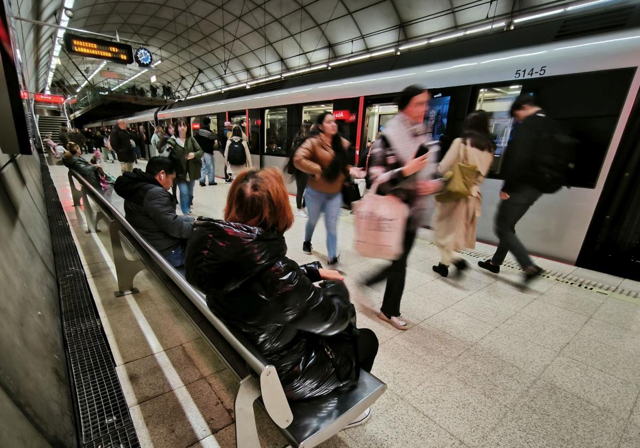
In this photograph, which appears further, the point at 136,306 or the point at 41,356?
the point at 136,306

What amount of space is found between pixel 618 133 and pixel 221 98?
28.8 feet

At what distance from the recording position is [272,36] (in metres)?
15.4

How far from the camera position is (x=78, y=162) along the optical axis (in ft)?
15.0

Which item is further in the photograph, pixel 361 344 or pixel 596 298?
pixel 596 298

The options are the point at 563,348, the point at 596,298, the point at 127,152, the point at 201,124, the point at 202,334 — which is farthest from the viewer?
the point at 201,124

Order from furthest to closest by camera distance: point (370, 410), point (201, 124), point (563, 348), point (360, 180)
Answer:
point (201, 124)
point (360, 180)
point (563, 348)
point (370, 410)

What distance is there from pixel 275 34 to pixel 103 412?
1752 centimetres

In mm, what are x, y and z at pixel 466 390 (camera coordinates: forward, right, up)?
(1735, 872, -992)

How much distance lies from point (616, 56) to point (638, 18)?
0.32m

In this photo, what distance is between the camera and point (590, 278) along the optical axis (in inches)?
128

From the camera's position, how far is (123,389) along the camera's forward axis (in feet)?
5.36

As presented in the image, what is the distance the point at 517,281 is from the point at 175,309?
343 cm

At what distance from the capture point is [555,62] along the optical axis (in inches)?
121

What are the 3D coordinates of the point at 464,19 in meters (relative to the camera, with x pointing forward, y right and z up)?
(10.03, 4.96, 7.04)

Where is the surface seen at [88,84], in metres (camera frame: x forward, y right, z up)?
(29.39, -23.31, 14.12)

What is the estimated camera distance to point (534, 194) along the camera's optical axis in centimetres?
271

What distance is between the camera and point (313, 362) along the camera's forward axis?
111 centimetres

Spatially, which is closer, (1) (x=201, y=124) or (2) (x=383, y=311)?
(2) (x=383, y=311)

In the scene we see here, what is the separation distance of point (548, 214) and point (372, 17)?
38.1 ft

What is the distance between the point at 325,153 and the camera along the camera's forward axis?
2.75m

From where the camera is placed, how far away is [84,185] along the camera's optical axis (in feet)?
12.6

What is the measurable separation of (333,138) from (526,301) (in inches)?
95.3
